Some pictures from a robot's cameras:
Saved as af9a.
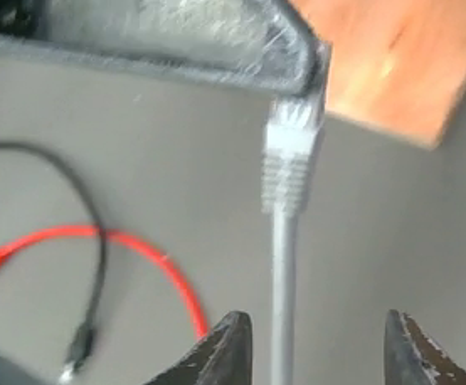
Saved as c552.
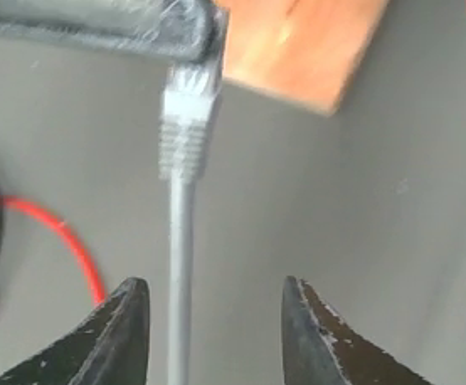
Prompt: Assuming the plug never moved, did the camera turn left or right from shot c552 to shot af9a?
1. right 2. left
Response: 2

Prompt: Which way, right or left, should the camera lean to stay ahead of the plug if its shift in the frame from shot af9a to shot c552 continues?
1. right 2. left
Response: 2

